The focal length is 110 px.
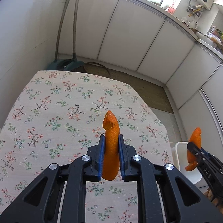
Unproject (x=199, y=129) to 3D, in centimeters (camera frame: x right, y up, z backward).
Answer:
(20.2, -4.2, -17.8)

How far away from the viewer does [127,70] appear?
102.1 centimetres

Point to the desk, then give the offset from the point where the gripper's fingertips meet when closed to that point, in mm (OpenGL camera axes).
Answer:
[43,120], offset (-207, 10, -143)

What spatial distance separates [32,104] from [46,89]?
8.1cm

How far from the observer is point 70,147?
0.859 feet

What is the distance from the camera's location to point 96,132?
31.4 cm

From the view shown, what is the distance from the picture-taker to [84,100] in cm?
35.6

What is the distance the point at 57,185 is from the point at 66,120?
269 millimetres

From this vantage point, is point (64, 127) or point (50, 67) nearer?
point (64, 127)

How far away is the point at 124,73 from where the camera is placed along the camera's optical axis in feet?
3.490

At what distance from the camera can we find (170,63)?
0.880 m

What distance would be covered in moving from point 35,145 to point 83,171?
25.6 cm

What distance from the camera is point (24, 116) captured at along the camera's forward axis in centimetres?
25.2

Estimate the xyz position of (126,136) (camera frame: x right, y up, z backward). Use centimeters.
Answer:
(4.9, -8.1, -33.9)

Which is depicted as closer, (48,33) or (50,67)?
(48,33)

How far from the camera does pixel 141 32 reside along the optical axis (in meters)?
0.671

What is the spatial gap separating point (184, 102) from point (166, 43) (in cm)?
57.0

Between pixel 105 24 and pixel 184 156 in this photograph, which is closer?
pixel 184 156
